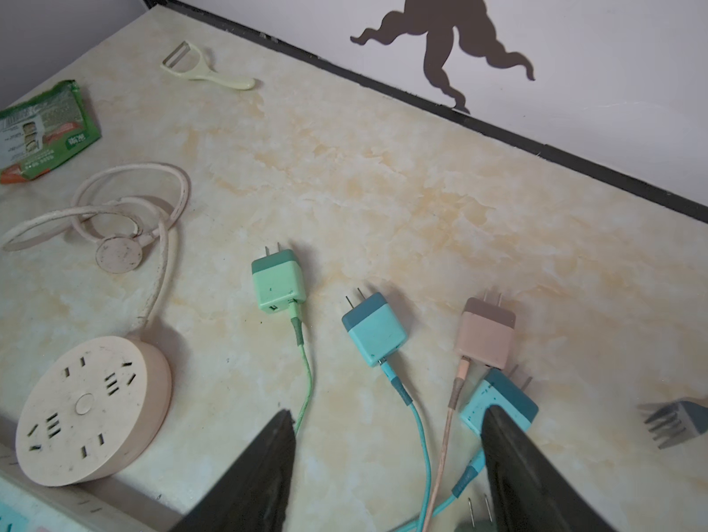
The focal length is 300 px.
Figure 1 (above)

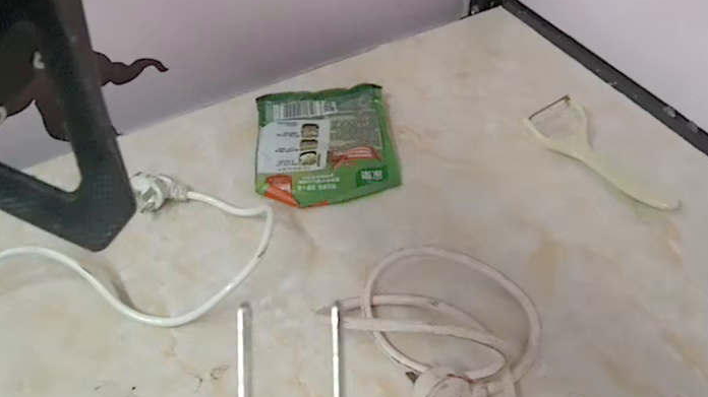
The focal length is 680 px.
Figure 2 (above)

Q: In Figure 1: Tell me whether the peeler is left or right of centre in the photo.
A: left
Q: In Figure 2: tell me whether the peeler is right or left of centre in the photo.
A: right
